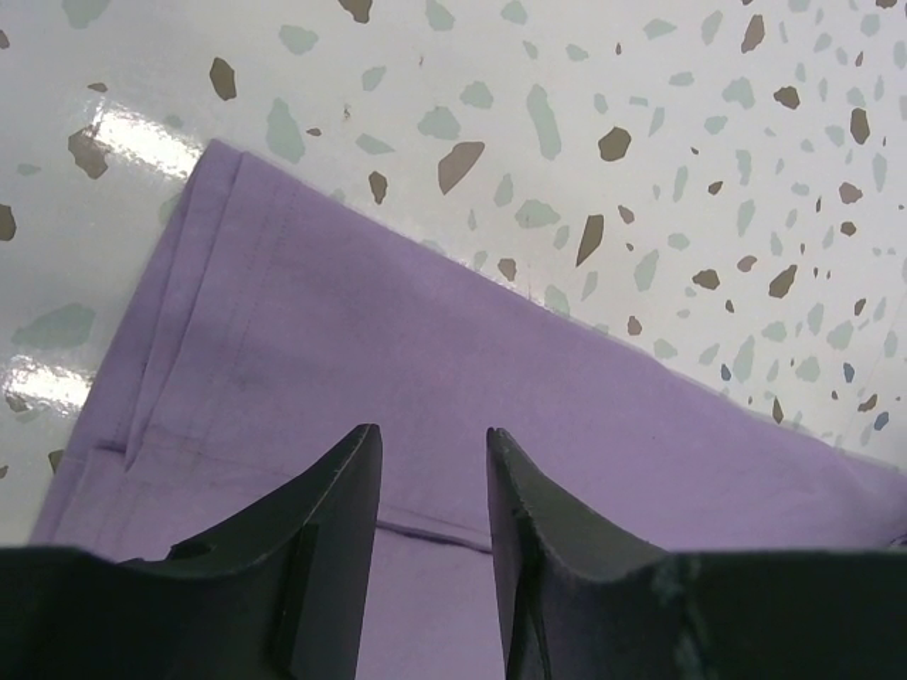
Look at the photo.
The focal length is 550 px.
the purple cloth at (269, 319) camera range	21.4 centimeters
